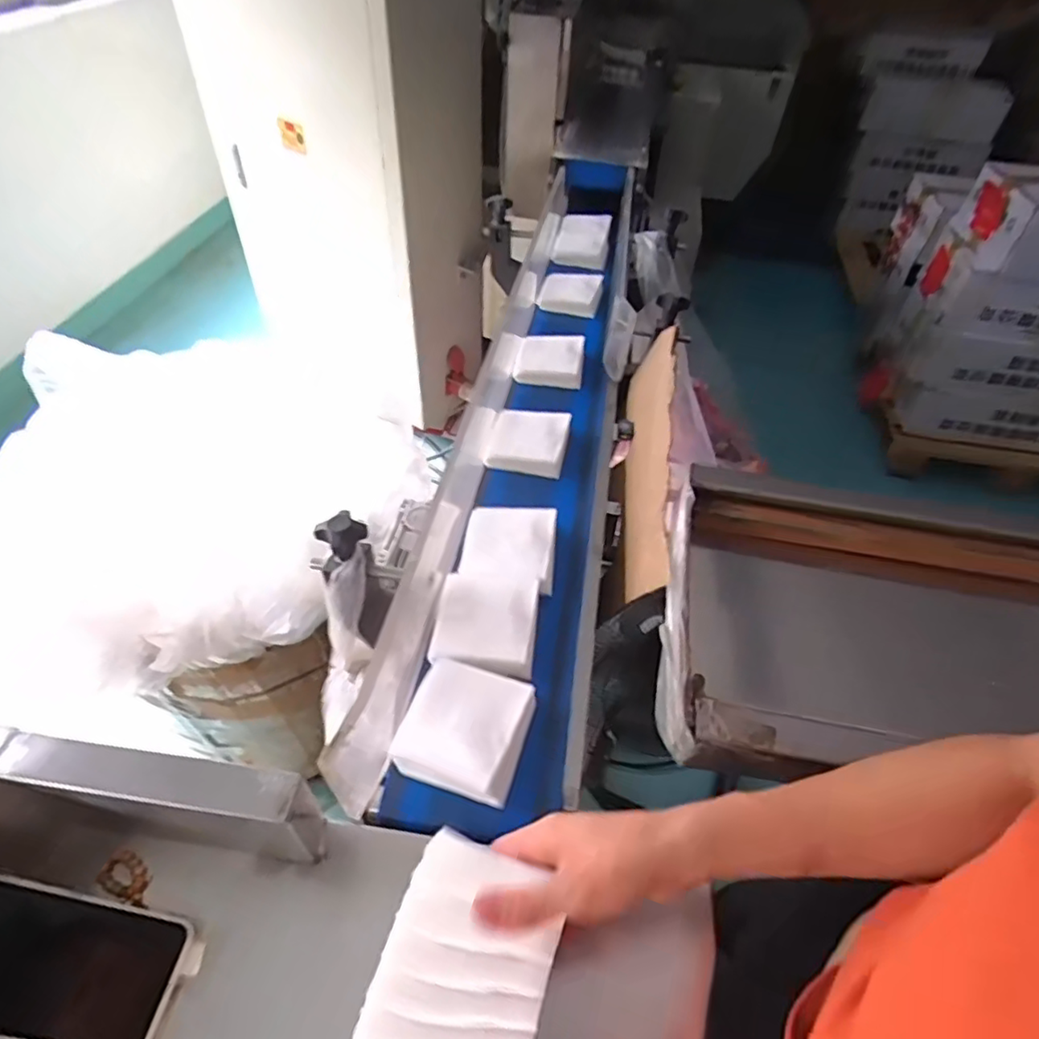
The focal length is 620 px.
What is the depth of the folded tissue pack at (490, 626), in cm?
58.2
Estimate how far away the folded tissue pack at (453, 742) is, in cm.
52.5
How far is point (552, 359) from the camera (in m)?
0.899
